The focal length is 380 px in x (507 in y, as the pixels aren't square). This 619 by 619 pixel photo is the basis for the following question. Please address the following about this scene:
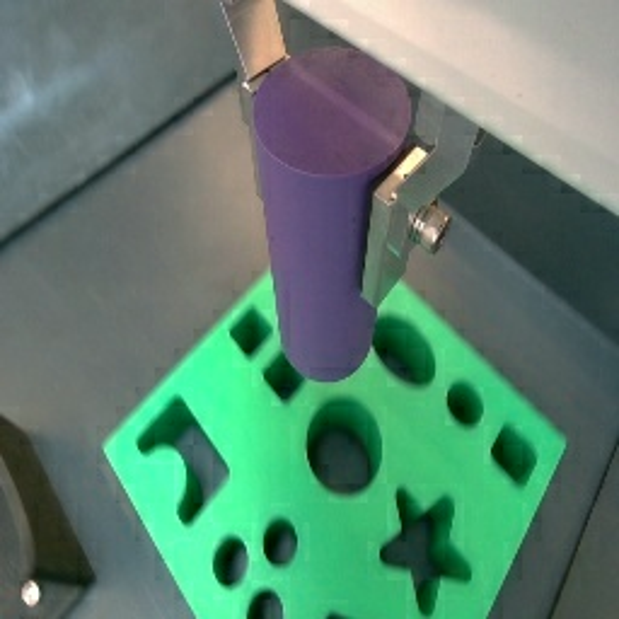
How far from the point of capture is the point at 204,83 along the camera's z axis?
0.479 meters

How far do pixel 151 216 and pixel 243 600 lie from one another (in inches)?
11.87

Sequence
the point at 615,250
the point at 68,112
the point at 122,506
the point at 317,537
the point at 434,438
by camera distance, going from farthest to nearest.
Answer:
the point at 68,112
the point at 615,250
the point at 122,506
the point at 434,438
the point at 317,537

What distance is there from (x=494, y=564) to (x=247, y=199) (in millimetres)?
329

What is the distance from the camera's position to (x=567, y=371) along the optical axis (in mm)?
331

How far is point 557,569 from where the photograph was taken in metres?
0.269

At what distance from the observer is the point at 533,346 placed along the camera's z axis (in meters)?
0.340

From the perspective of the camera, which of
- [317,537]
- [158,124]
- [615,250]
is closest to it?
[317,537]

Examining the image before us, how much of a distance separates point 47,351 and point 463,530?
0.356 m

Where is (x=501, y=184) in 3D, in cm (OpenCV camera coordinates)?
(18.7, -8.8, 35.2)

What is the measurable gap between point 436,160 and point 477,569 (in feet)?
0.672

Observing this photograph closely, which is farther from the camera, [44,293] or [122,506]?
[44,293]

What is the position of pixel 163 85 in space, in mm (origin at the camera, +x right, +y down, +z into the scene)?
(-169, -203, 453)

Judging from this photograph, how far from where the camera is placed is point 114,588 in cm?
26.5

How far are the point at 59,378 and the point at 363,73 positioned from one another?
32.8cm

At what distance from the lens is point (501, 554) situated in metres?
0.229

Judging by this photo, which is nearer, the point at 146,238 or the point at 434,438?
the point at 434,438

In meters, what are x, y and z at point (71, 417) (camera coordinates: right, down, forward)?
(-0.194, 0.068, 0.314)

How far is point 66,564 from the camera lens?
0.242m

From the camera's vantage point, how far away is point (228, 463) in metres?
0.252

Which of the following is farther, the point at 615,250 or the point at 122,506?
the point at 615,250

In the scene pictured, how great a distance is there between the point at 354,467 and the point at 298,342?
0.161 meters

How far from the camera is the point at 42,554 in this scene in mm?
222
